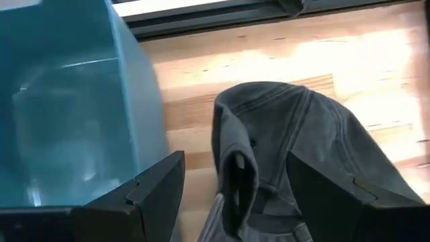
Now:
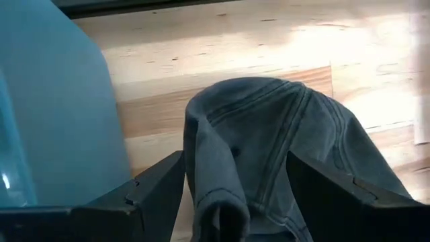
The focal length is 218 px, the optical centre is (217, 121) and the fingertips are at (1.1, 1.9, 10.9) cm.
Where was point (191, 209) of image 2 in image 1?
[215, 187]
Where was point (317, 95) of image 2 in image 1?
[318, 96]
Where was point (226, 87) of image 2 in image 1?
[243, 88]
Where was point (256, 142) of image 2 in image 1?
[270, 134]
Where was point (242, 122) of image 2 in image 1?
[257, 117]
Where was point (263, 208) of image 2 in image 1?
[275, 189]
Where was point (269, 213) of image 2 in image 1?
[281, 193]
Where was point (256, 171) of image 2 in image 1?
[269, 158]
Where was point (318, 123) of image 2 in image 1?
[319, 117]
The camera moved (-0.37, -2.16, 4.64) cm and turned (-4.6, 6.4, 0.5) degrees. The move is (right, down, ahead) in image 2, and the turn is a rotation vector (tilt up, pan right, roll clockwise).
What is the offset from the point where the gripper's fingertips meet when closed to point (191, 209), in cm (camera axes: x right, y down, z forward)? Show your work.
Same point in image 1: (215, 187)
Lens distortion: small
Corrected for the turn = (215, 187) rotated by (4.6, -6.4, -0.5) degrees = (191, 169)
Shift in y = 169 - 209 = -40 px
Pixels from centre = 169 - 121 = 48 px
Depth = (focal length · move down - pixels from centre · move ahead) / shift = (218 · (-2.16) - 48 · 4.64) / (-40) = (-470.88 - 222.72) / (-40) = -693.6 / (-40) = 17.3 cm
Right of the camera = (x - centre x) · depth / focal length = (191 - 217) · 17.3 / 218 = -2.1 cm
Down from the camera = (y - centre y) · depth / focal length = (209 - 121) · 17.3 / 218 = 7.0 cm
Offset = (right, down, depth) - fingertips = (-2.1, 7.0, 17.3) - (1.1, 1.9, 10.9) = (-3.2, 5.1, 6.4) cm
Between the fingers? no
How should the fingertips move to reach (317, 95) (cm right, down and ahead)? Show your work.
Same point in image 1: (318, 96)
Lens distortion: small
Corrected for the turn = (318, 96) rotated by (4.6, -6.4, -0.5) degrees = (291, 79)
Shift in x = 291 - 317 = -26 px
Pixels from centre = 291 - 217 = 74 px
Depth = (focal length · move right - pixels from centre · move ahead) / shift = (218 · (-0.37) - 74 · 4.64) / (-26) = (-80.66 - 343.36) / (-26) = -424.02 / (-26) = 16.3 cm
Right of the camera = (x - centre x) · depth / focal length = (317 - 217) · 16.3 / 218 = 7.5 cm
Down from the camera = (y - centre y) · depth / focal length = (95 - 121) · 16.3 / 218 = -1.9 cm
Offset = (right, down, depth) - fingertips = (7.5, -1.9, 16.3) - (1.1, 1.9, 10.9) = (6.4, -3.8, 5.4) cm
Between the fingers? no
